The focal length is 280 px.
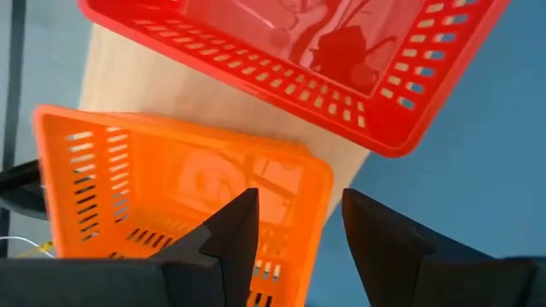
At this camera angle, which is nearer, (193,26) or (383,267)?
(383,267)

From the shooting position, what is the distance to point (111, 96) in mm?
192

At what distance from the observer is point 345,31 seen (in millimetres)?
155

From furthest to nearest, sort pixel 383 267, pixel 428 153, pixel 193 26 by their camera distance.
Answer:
pixel 428 153
pixel 193 26
pixel 383 267

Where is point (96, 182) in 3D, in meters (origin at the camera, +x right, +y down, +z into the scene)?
(-0.115, 0.017, 0.177)

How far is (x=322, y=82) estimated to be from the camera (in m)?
0.160

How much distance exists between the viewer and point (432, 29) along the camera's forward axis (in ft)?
0.419

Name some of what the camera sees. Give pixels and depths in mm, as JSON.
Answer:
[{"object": "orange basket", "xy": [178, 196], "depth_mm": 208}, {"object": "red basket", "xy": [298, 59], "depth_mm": 164}]

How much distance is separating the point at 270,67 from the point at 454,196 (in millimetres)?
172

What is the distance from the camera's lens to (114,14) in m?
0.122

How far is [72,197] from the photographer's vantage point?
161 millimetres

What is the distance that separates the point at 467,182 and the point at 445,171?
1.8 cm

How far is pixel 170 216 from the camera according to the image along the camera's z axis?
0.214 meters

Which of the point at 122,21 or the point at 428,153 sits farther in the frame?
the point at 428,153

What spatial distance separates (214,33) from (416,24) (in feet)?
0.369

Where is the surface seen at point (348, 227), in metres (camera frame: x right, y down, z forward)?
(0.026, 0.025, 0.097)

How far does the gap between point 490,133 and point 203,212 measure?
0.215 meters

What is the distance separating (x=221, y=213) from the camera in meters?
0.083
